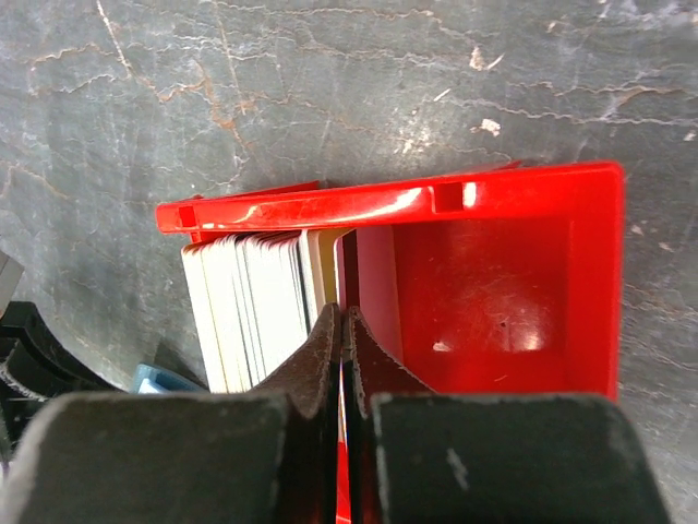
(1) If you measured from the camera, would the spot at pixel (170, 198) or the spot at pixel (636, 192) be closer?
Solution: The spot at pixel (636, 192)
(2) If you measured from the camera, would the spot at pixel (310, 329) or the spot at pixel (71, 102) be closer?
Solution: The spot at pixel (310, 329)
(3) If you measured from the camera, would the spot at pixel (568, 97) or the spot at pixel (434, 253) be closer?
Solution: The spot at pixel (568, 97)
